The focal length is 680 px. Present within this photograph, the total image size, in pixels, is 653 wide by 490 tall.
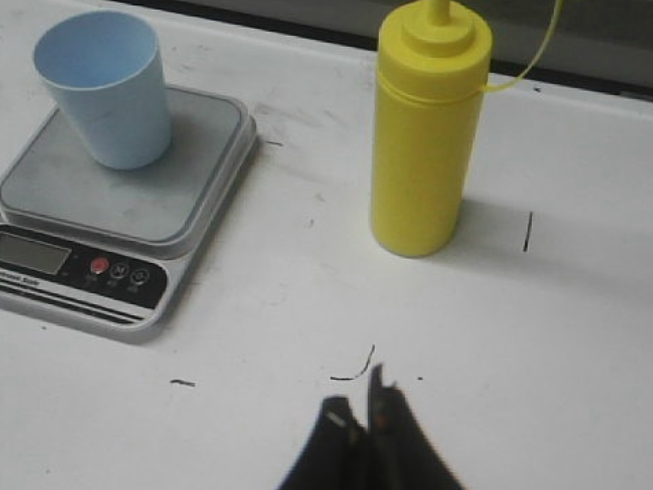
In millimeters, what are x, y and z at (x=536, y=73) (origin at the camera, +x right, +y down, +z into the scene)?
(183, -150, 592)

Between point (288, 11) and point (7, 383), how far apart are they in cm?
38.7

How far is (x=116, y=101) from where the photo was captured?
417 millimetres

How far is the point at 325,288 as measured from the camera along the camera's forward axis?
465mm

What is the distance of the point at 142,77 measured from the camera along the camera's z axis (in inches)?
16.43

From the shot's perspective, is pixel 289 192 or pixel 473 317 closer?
pixel 473 317

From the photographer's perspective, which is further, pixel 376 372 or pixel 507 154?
pixel 507 154

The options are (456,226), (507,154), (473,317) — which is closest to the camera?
(473,317)

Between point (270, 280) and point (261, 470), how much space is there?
13.1cm

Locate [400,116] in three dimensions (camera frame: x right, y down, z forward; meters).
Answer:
(0.041, -0.071, 0.376)

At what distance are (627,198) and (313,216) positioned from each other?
23.8 cm

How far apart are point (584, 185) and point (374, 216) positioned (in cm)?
17.3

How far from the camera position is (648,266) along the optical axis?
472mm

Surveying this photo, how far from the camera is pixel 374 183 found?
0.449 meters

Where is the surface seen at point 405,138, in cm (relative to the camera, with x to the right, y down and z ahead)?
(4.5, -6.1, 38.7)

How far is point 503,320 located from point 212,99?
270 mm

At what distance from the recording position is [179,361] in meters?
0.433

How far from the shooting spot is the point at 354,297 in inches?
18.12

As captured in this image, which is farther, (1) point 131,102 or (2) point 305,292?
(2) point 305,292

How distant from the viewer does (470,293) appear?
46.1 cm

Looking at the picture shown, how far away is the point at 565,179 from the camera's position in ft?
1.710

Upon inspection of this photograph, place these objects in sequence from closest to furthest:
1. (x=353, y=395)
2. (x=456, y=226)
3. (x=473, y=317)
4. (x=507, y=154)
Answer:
(x=353, y=395)
(x=473, y=317)
(x=456, y=226)
(x=507, y=154)

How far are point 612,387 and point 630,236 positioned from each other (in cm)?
12.6
